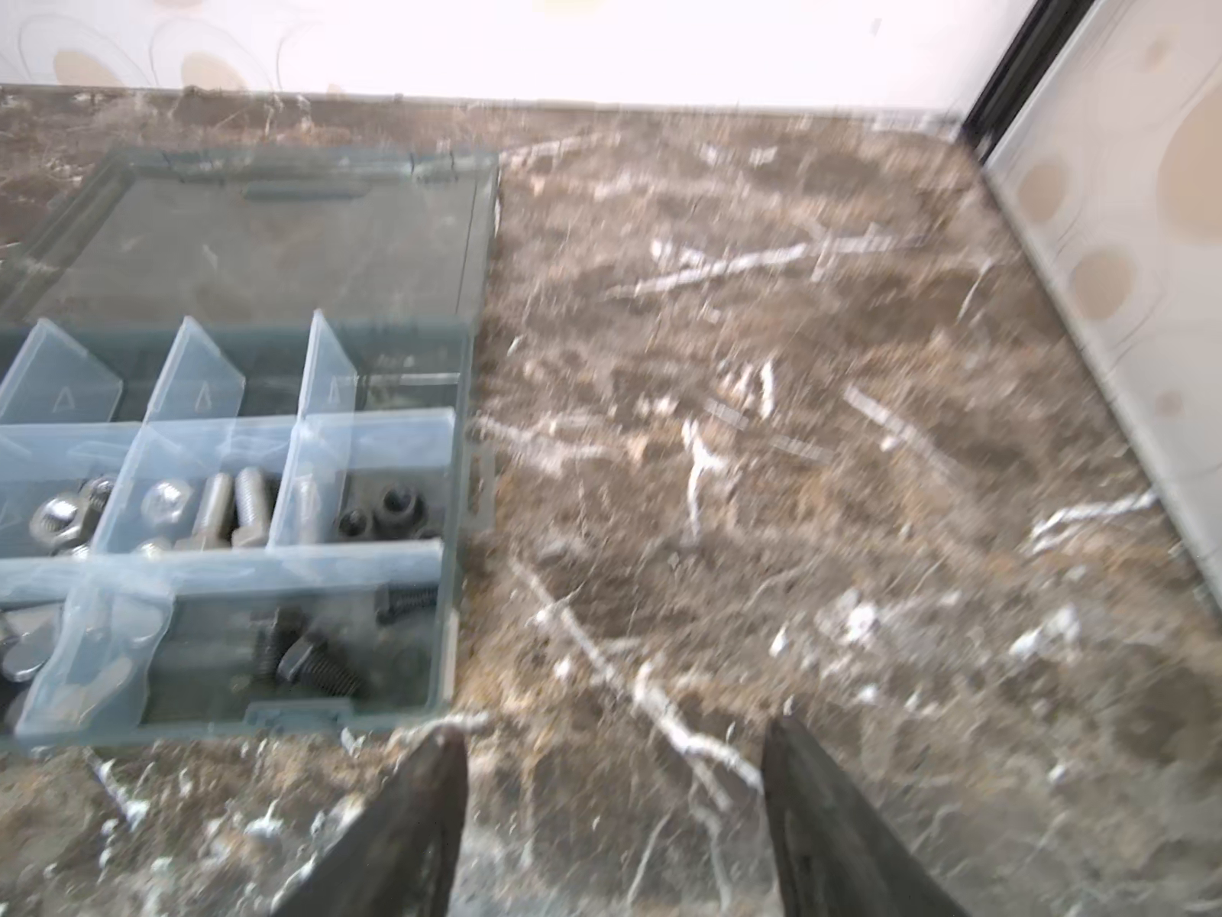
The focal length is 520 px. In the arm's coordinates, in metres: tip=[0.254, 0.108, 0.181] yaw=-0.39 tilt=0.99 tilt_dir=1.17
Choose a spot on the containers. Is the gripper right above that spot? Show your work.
Containers: at (369, 559)
Going straight down, the gripper lands at: (605, 762)
Offset right in the picture ≈ -0.108 m
Offset up in the picture ≈ 0.077 m
Picture right, in the arm's axes = (cos(yaw), sin(yaw)) = (cos(-0.39), sin(-0.39)) = (0.925, -0.380)
Picture up, in the arm's axes = (-sin(yaw), cos(yaw)) = (0.380, 0.925)
Move = offset right × picture right + offset up × picture up = -0.108 × (0.925, -0.380) + 0.077 × (0.380, 0.925) = (-0.071, 0.112) m
Goal = tip + move = (0.254, 0.108) + (-0.071, 0.112) = (0.183, 0.220) m
Length of the move = √((-0.071)² + 0.112²) = 0.133 m
Lined up (within 0.02 m)? 0.133 ≥ 0.02, so no
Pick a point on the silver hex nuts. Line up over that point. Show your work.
Silver hex nuts: at (59, 515)
Going straight down, the gripper lands at: (605, 762)
Offset right in the picture ≈ -0.287 m
Offset up in the picture ≈ 0.108 m
Picture right, in the arm's axes = (cos(yaw), sin(yaw)) = (cos(-0.39), sin(-0.39)) = (0.925, -0.380)
Picture up, in the arm's axes = (-sin(yaw), cos(yaw)) = (0.380, 0.925)
Move = offset right × picture right + offset up × picture up = -0.287 × (0.925, -0.380) + 0.108 × (0.380, 0.925) = (-0.224, 0.209) m
Goal = tip + move = (0.254, 0.108) + (-0.224, 0.209) = (0.030, 0.317) m
Length of the move = √((-0.224)² + 0.209²) = 0.306 m
Lined up before moving (within 0.02 m)? 0.306 ≥ 0.02, so no
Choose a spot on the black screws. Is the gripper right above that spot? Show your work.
Black screws: at (313, 659)
Going straight down, the gripper lands at: (605, 762)
Offset right in the picture ≈ -0.136 m
Offset up in the picture ≈ 0.040 m
Picture right, in the arm's axes = (cos(yaw), sin(yaw)) = (cos(-0.39), sin(-0.39)) = (0.925, -0.380)
Picture up, in the arm's axes = (-sin(yaw), cos(yaw)) = (0.380, 0.925)
Move = offset right × picture right + offset up × picture up = -0.136 × (0.925, -0.380) + 0.040 × (0.380, 0.925) = (-0.111, 0.089) m
Goal = tip + move = (0.254, 0.108) + (-0.111, 0.089) = (0.143, 0.197) m
Length of the move = √((-0.111)² + 0.089²) = 0.142 m
Lined up (within 0.02 m)? 0.142 ≥ 0.02, so no
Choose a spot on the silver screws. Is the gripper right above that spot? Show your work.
Silver screws: at (226, 507)
Going straight down, the gripper lands at: (605, 762)
Offset right in the picture ≈ -0.203 m
Offset up in the picture ≈ 0.113 m
Picture right, in the arm's axes = (cos(yaw), sin(yaw)) = (cos(-0.39), sin(-0.39)) = (0.925, -0.380)
Picture up, in the arm's axes = (-sin(yaw), cos(yaw)) = (0.380, 0.925)
Move = offset right × picture right + offset up × picture up = -0.203 × (0.925, -0.380) + 0.113 × (0.380, 0.925) = (-0.145, 0.182) m
Goal = tip + move = (0.254, 0.108) + (-0.145, 0.182) = (0.109, 0.290) m
Length of the move = √((-0.145)² + 0.182²) = 0.233 m
Lined up (within 0.02 m)? 0.233 ≥ 0.02, so no
